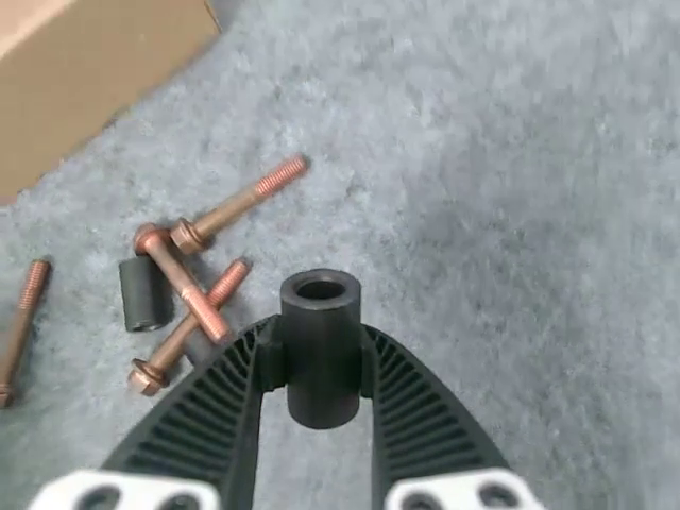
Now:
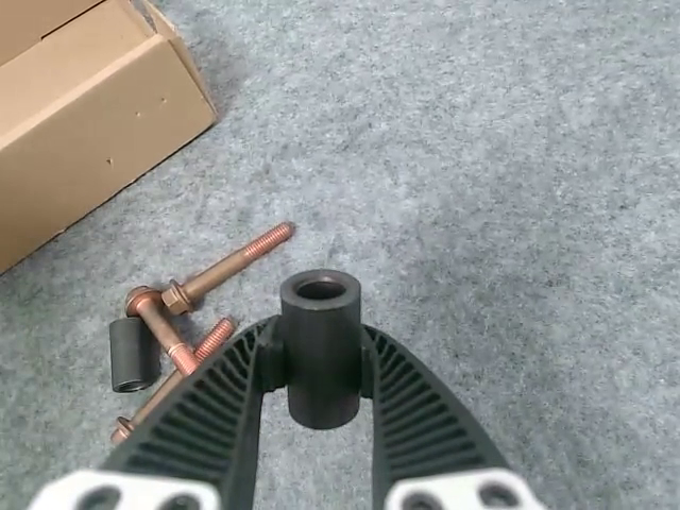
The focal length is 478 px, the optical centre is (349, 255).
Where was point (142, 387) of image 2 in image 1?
[156, 327]
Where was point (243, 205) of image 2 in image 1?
[252, 133]
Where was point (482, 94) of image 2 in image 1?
[520, 7]
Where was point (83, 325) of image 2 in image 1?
[90, 261]
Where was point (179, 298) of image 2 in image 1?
[188, 237]
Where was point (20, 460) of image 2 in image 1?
[39, 397]
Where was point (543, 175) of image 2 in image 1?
[584, 107]
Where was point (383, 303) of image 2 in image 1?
[402, 246]
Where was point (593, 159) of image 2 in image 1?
[643, 90]
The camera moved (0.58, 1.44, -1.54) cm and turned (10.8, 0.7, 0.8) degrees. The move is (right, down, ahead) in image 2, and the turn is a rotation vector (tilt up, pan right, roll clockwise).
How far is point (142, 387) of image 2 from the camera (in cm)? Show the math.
Same point in image 1: (156, 327)
Lens distortion: small
With the camera's turn undone = (156, 327) rotated by (-10.8, -0.7, -0.8) degrees = (141, 427)
Shift in y = 427 - 387 = 40 px
Pixels from centre = 427 - 255 = 172 px
Depth = (focal length × move down - pixels from centre × move ahead) / shift = (478 × 1.44 - 172 × (-1.54)) / 40 = (688.32 - (-264.88)) / 40 = 953.2 / 40 = 23.8 cm
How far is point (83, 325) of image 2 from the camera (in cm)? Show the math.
Same point in image 1: (90, 261)
Lens distortion: small
With the camera's turn undone = (90, 261) rotated by (-10.8, -0.7, -0.8) degrees = (78, 357)
Shift in y = 357 - 325 = 32 px
Pixels from centre = 357 - 255 = 102 px
Depth = (focal length × move down - pixels from centre × move ahead) / shift = (478 × 1.44 - 102 × (-1.54)) / 32 = (688.32 - (-157.08)) / 32 = 845.4 / 32 = 26.4 cm
